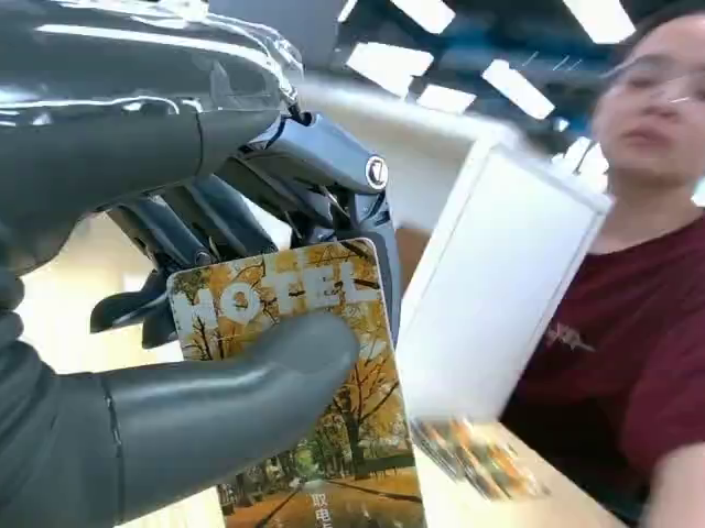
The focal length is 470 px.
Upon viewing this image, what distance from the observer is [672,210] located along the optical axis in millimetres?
494

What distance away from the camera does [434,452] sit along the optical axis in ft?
1.154

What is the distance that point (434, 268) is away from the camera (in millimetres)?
322

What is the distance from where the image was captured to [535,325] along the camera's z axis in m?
0.437
